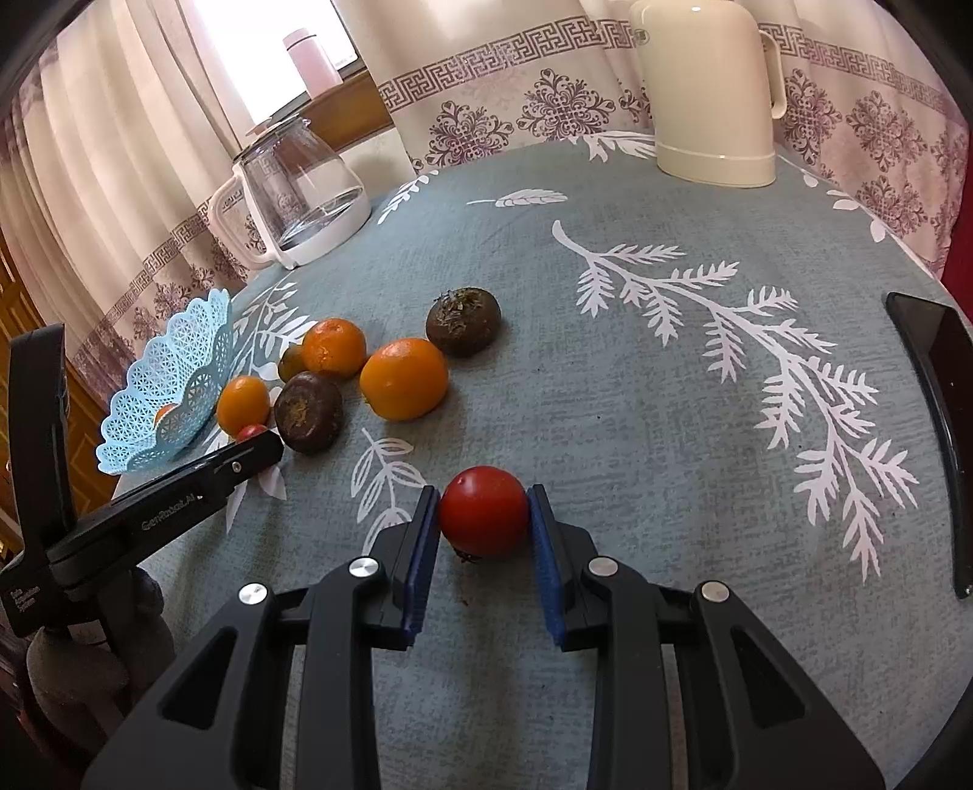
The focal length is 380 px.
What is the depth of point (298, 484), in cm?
17.7
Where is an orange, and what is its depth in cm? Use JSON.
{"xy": [403, 380], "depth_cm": 16.1}
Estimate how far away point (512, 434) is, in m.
0.153
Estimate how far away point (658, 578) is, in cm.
9.7
